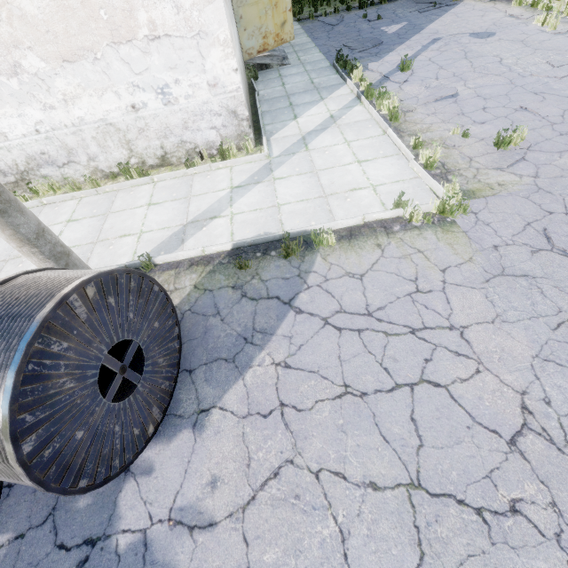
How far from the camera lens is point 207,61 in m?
6.13

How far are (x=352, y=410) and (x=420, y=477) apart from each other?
2.87ft

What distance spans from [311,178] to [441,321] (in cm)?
413

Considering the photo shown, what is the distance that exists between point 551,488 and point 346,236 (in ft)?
13.0

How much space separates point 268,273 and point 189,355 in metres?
1.79

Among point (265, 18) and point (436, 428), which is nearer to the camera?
point (436, 428)

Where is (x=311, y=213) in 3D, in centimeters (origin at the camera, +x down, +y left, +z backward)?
(-141, -54, -566)

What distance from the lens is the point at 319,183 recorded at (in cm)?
625

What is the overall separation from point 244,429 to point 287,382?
75 centimetres

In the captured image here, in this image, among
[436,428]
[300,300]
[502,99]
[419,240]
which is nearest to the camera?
[436,428]

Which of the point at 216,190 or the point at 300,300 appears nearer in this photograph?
the point at 300,300

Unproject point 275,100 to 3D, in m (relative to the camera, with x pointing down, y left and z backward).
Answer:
(-6.15, 0.28, -9.53)

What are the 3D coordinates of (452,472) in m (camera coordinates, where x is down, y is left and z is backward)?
(1.89, -1.69, -2.85)

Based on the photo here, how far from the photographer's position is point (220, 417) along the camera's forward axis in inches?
138

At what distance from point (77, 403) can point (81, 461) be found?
530mm

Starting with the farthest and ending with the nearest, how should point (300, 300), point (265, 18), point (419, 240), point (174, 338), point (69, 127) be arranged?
1. point (265, 18)
2. point (69, 127)
3. point (419, 240)
4. point (300, 300)
5. point (174, 338)

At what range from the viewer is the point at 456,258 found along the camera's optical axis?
4.46 m

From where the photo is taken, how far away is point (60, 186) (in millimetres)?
7746

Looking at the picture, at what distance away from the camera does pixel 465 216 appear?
4992 millimetres

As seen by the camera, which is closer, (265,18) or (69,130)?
(69,130)

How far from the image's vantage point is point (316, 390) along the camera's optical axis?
3535 mm

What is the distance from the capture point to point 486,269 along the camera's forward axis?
426 cm

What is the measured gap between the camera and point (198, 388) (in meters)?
3.78
